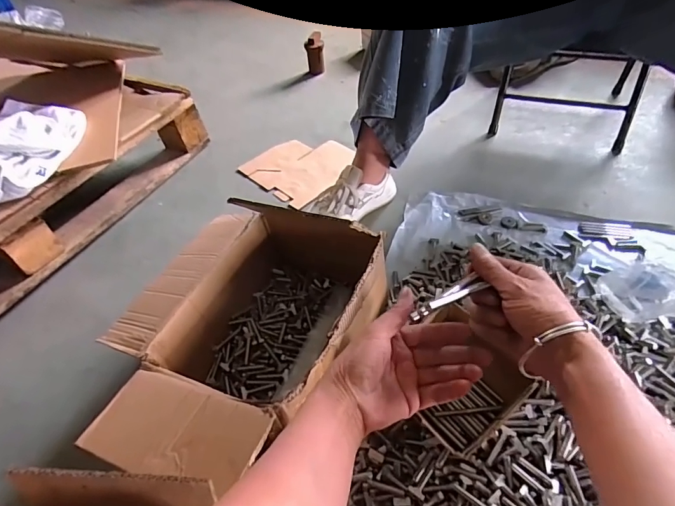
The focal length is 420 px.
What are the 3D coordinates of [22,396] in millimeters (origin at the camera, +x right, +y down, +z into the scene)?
(-574, 261, 765)

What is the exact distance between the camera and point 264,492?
0.21m

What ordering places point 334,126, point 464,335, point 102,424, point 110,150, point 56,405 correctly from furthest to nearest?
point 334,126 > point 110,150 > point 56,405 > point 102,424 > point 464,335

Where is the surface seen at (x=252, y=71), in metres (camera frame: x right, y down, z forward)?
(-0.333, -0.707, 1.634)

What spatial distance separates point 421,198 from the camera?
1.01 metres

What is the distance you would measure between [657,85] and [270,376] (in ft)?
4.53

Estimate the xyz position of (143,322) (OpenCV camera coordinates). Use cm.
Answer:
(-29.7, 10.7, 64.4)

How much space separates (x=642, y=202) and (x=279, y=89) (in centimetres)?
113.9

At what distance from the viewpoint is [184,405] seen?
529mm

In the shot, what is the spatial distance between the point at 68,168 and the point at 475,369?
937 millimetres

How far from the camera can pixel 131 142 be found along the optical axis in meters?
1.02

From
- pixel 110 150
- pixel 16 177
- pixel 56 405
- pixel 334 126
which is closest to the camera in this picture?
pixel 56 405

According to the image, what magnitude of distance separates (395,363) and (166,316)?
420mm

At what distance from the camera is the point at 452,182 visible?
3.442ft

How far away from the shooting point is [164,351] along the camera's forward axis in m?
0.63

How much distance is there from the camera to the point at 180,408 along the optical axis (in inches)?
20.71

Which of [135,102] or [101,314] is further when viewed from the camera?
[135,102]

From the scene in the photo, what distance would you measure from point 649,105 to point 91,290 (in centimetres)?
152.7

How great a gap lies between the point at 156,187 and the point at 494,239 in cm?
86.5

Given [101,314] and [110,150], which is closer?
[101,314]

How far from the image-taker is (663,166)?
1.03 metres

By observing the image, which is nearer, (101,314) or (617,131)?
(101,314)

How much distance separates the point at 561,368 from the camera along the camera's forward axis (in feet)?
1.01
